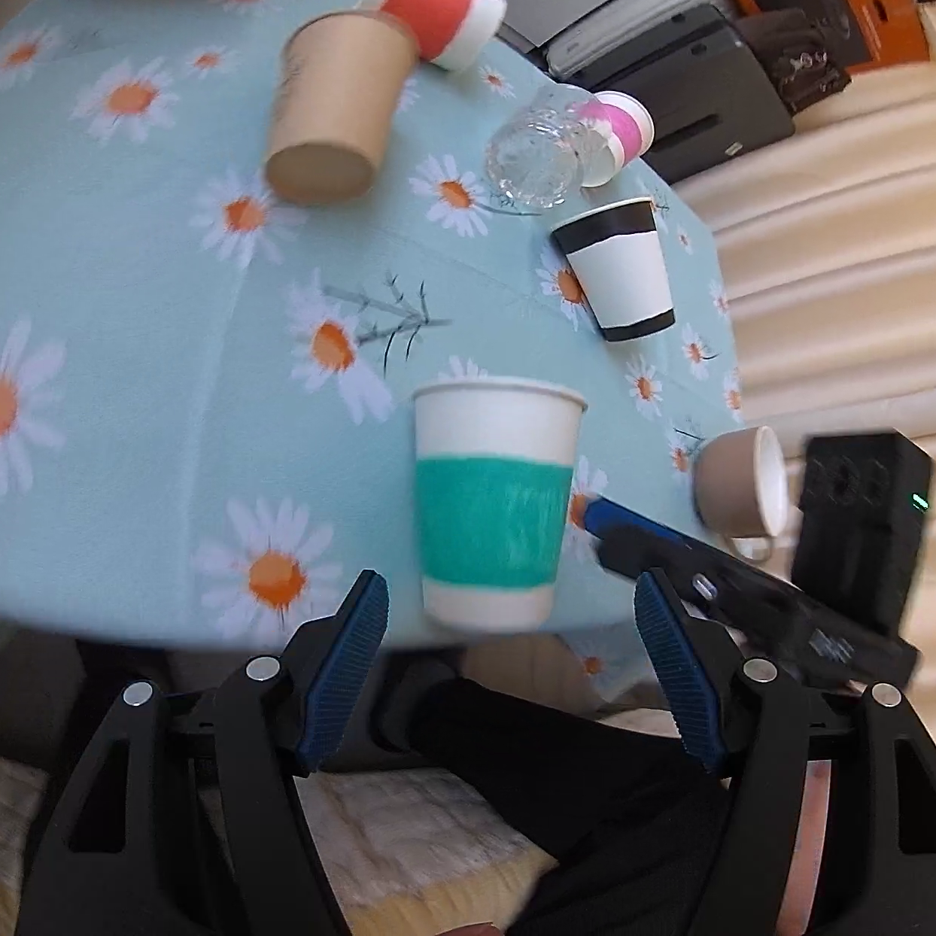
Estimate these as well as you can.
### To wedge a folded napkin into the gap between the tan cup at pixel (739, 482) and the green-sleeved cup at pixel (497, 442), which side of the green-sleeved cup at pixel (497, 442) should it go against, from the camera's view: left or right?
right

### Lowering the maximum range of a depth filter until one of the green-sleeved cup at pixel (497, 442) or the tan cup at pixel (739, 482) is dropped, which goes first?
the tan cup

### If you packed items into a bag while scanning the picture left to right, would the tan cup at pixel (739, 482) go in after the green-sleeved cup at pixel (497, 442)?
yes

